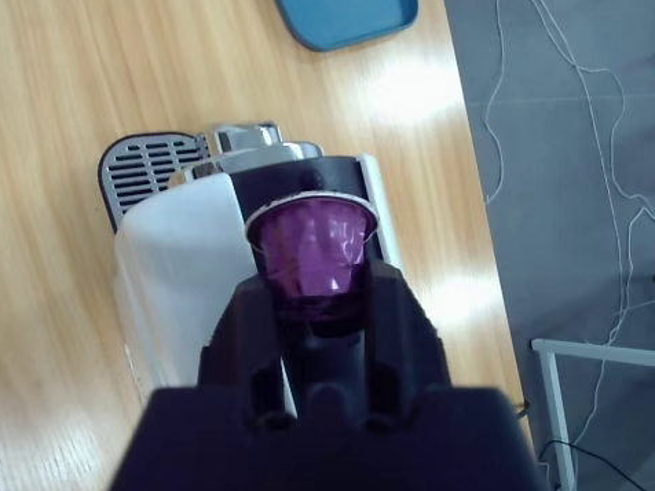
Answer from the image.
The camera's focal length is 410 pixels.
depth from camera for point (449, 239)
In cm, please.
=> 48.2 centimetres
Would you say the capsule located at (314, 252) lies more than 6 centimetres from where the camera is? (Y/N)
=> Y
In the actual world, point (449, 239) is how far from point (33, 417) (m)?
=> 0.423 metres
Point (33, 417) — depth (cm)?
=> 25.8 centimetres
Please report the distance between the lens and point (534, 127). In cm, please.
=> 177.4 centimetres
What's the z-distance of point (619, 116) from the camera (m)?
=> 2.161 metres
